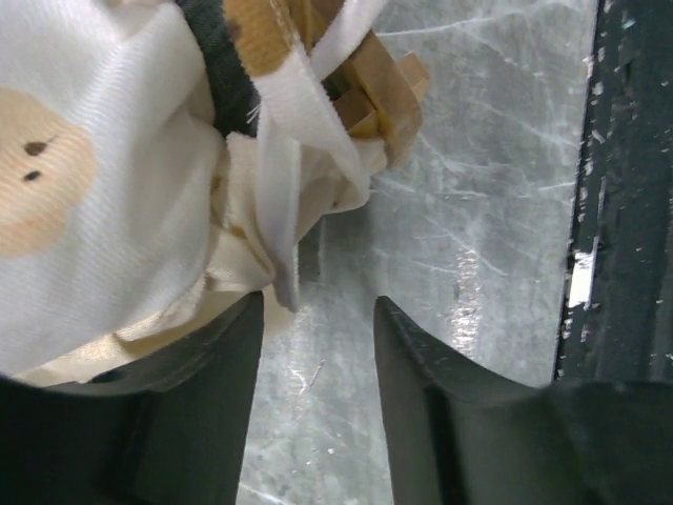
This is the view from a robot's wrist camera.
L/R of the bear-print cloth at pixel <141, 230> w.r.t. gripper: left
